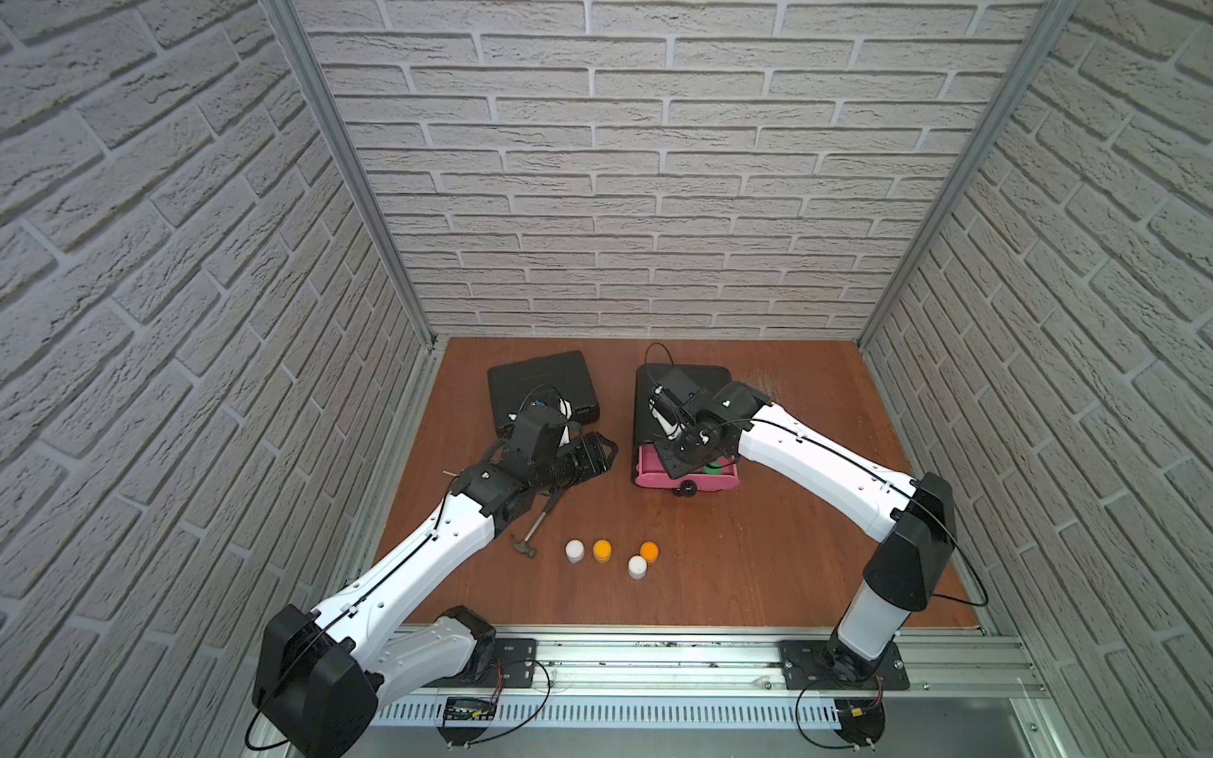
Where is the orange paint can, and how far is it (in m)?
(649, 550), 0.844 m
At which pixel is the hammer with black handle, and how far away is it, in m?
(524, 546), 0.872 m
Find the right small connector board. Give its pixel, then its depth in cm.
(858, 717), 72.0 cm
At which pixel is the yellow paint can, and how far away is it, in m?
(602, 551), 0.852 m
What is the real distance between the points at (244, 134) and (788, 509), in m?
1.10
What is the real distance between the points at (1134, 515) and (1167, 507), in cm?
4.1
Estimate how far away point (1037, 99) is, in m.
0.75
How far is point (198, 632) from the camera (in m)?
0.60
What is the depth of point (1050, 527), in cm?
72.0
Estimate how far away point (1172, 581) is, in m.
0.56
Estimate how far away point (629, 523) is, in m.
0.91
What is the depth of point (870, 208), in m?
0.98
